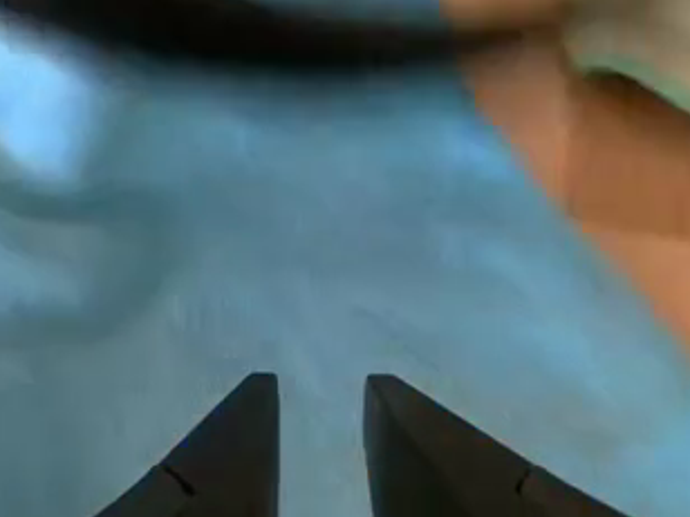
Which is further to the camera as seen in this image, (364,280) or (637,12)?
(637,12)

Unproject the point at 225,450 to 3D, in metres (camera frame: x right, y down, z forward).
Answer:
(-0.013, 0.020, 0.075)

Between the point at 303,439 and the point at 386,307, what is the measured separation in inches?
1.84

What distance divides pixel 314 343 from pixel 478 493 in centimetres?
13.8

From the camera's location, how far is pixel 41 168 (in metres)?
0.232

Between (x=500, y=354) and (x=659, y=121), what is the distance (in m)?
0.109

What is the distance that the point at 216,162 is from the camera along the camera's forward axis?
0.238 meters

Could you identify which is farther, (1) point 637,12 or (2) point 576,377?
(1) point 637,12

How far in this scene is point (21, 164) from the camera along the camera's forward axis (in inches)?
9.18

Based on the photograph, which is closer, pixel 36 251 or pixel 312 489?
pixel 312 489

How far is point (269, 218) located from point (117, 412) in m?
0.076

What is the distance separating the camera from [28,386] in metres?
0.195

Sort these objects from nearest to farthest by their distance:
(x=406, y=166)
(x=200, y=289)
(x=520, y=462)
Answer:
(x=520, y=462), (x=200, y=289), (x=406, y=166)

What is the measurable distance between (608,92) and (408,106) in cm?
7.0

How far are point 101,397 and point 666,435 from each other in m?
0.150

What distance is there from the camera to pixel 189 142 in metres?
0.242

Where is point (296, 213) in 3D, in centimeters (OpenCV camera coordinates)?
(-1.6, -1.4, 22.9)

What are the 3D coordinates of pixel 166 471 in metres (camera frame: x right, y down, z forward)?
(-0.018, 0.021, 0.071)

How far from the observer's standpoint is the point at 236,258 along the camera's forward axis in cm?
21.9

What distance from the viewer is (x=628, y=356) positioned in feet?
0.678

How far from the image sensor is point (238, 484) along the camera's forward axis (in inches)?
2.67

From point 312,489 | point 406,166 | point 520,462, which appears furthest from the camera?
point 406,166

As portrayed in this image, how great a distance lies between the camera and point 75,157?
234mm
